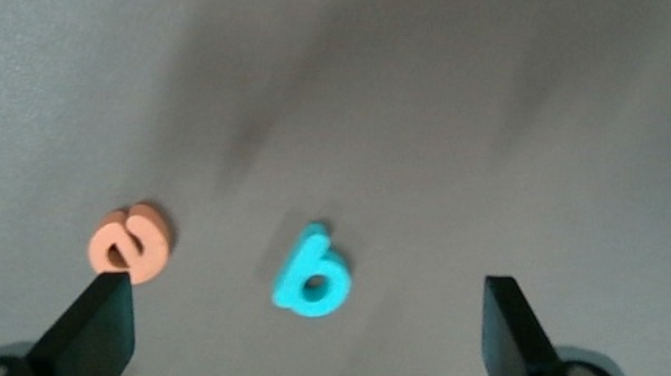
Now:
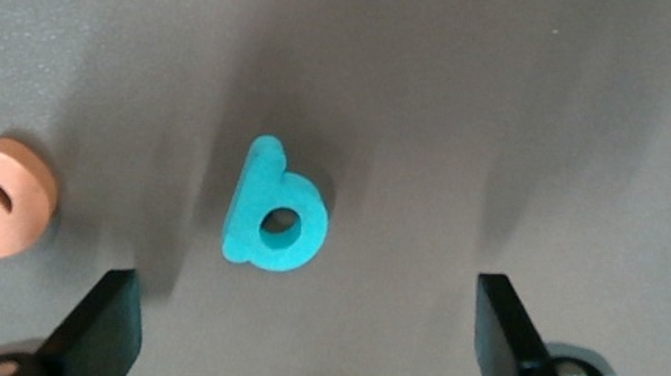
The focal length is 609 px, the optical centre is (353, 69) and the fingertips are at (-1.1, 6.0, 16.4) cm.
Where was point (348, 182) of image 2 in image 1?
[366, 260]
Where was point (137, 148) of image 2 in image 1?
[227, 217]
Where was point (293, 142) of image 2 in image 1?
[333, 229]
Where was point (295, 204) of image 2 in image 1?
[328, 273]
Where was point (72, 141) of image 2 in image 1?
[187, 210]
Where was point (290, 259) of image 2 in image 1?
[319, 309]
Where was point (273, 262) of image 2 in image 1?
[306, 310]
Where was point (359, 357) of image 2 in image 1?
out of view
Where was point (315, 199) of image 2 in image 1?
[343, 271]
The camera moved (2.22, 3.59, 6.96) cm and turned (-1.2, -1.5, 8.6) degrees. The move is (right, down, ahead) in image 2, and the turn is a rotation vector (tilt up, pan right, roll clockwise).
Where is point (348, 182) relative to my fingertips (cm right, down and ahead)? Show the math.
In image 1: (366, 260)
Lens distortion: small
Without the rotation = (366, 260) rotated by (1.2, 1.5, -8.6) degrees = (409, 241)
Parallax in x = 409 - 348 = 61 px
Pixels from centre = 409 - 353 = 56 px
Depth = (focal length × move right - pixels from centre × move ahead) / parallax = (609 × 2.22 - 56 × 6.96) / 61 = (1351.98 - 389.76) / 61 = 962.22 / 61 = 15.8 cm
Right of the camera = (x - centre x) × depth / focal length = (348 - 353) × 15.8 / 609 = -0.1 cm
Down from the camera = (y - centre y) × depth / focal length = (182 - 69) × 15.8 / 609 = 2.9 cm
From the fingertips = (right, down, depth) - fingertips = (-0.1, 2.9, 15.8) - (-1.1, 6.0, 16.4) = (1.0, -3.1, -0.6) cm
If I closed now, would that point be between the fingertips? no
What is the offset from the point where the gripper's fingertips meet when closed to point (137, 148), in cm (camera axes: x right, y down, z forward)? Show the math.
In image 1: (227, 217)
Lens distortion: small
Without the rotation = (227, 217) rotated by (1.2, 1.5, -8.6) degrees = (266, 219)
Parallax in x = 266 - 137 = 129 px
Pixels from centre = 266 - 353 = -87 px
Depth = (focal length × move right - pixels from centre × move ahead) / parallax = (609 × 2.22 - (-87) × 6.96) / 129 = (1351.98 - (-605.52)) / 129 = 1957.5 / 129 = 15.2 cm
Right of the camera = (x - centre x) × depth / focal length = (137 - 353) × 15.2 / 609 = -5.4 cm
Down from the camera = (y - centre y) × depth / focal length = (148 - 69) × 15.2 / 609 = 2.0 cm
From the fingertips = (right, down, depth) - fingertips = (-5.4, 2.0, 15.2) - (-1.1, 6.0, 16.4) = (-4.3, -4.0, -1.2) cm
If I closed now, would that point be between the fingertips? no
